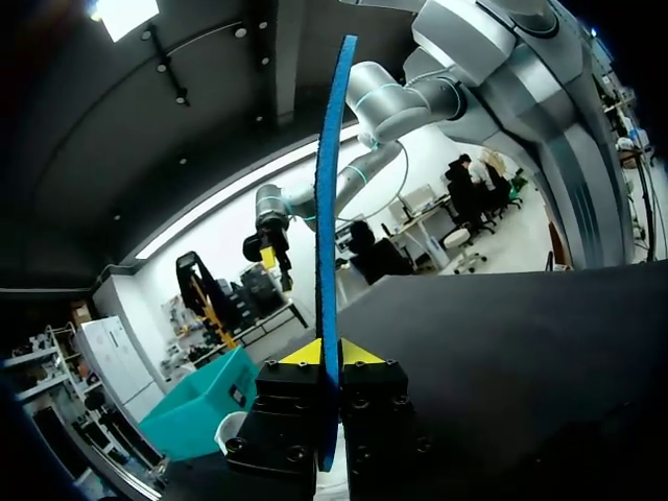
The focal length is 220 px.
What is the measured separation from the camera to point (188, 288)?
2.094 metres

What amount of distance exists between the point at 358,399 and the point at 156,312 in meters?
4.029

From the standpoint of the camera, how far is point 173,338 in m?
2.695

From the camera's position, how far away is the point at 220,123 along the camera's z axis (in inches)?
97.11

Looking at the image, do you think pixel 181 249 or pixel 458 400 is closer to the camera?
pixel 458 400

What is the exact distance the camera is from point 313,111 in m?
3.152

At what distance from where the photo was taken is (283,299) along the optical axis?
2753 millimetres

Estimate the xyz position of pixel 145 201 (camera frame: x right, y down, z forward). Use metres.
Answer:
(-2.946, -0.853, 2.473)

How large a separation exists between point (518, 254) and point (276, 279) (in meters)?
3.023

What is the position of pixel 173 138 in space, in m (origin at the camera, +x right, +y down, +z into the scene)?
(-2.121, -1.574, 2.067)

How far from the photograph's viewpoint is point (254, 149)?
2.933 meters

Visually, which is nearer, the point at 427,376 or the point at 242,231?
the point at 427,376

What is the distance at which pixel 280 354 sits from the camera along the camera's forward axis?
808 mm

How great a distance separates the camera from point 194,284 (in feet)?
7.082

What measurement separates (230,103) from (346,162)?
6.993ft

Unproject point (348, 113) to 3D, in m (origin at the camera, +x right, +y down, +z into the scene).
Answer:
(0.280, -2.561, 3.363)

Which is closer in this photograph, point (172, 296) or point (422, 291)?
point (422, 291)

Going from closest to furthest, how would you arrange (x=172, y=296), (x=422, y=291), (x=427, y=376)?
(x=427, y=376)
(x=422, y=291)
(x=172, y=296)

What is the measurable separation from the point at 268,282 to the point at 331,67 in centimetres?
332.5

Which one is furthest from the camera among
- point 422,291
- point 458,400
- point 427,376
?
point 422,291

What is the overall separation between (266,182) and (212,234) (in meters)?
1.195

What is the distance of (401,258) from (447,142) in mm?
3569

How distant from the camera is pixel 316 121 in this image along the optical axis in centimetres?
315.8
